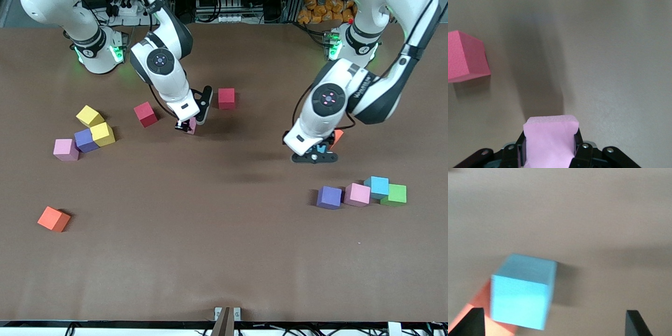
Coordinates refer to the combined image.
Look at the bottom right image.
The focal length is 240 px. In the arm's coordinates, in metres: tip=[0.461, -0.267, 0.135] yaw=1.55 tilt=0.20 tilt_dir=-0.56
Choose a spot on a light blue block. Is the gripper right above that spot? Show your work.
Light blue block: pixel (522, 290)
Going straight down, the gripper lands at: (574, 251)
Offset right in the picture ≈ -0.050 m
Offset up in the picture ≈ -0.023 m
Picture right, in the arm's axes = (cos(yaw), sin(yaw)) = (cos(1.55), sin(1.55)) = (0.021, 1.000)
Picture up, in the arm's axes = (-sin(yaw), cos(yaw)) = (-1.000, 0.021)
Move = offset right × picture right + offset up × picture up = -0.050 × (0.021, 1.000) + (-0.023) × (-1.000, 0.021) = (0.022, -0.050) m
Goal = tip + move = (0.461, -0.267) + (0.022, -0.050) = (0.483, -0.317) m
Length of the move = √(0.022² + (-0.050)²) = 0.055 m
Lined up (within 0.02 m)? 0.055 ≥ 0.02, so no
